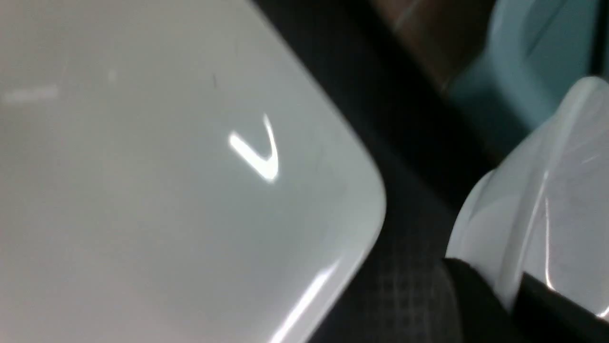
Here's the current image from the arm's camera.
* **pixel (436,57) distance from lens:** 26.1 cm.
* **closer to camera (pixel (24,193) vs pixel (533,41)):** Pixel (24,193).
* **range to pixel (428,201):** 26.2 cm.
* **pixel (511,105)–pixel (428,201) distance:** 8.2 cm.
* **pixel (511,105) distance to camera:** 19.8 cm.
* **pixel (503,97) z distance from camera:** 20.2 cm.
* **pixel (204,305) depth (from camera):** 22.5 cm.
